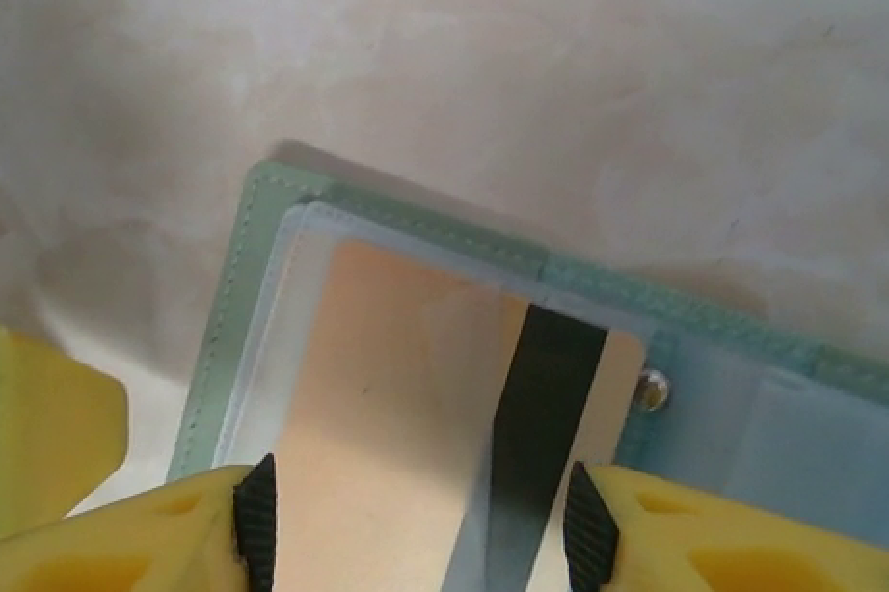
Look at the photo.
Which direction, left or right, would the orange-tan credit card located at (398, 403) need to go to end up on the other side of the small metal snap located at (650, 388) as seen by the camera?
Right.
Someone facing the camera is told to glance toward the small metal snap located at (650, 388). With 12 o'clock straight ahead, should they glance nearer 9 o'clock or 3 o'clock?
9 o'clock.
